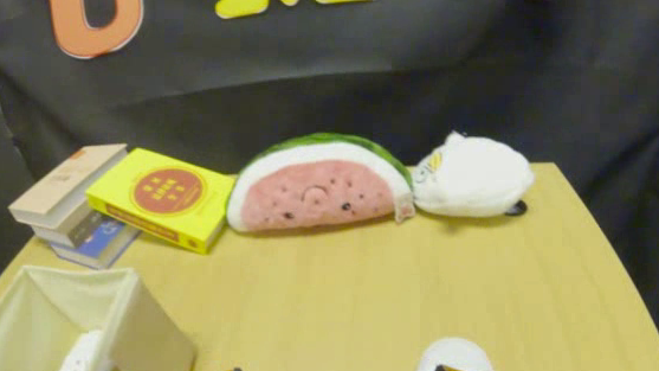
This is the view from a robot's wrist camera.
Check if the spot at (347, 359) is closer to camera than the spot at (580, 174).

yes

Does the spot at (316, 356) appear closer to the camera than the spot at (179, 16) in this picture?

yes

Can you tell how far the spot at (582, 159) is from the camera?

approximately 79.4 cm

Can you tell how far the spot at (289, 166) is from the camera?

approximately 56.3 cm

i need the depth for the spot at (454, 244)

approximately 53.5 cm

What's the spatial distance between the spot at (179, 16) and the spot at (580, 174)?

approximately 106.0 cm

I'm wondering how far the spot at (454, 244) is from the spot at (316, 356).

approximately 27.4 cm

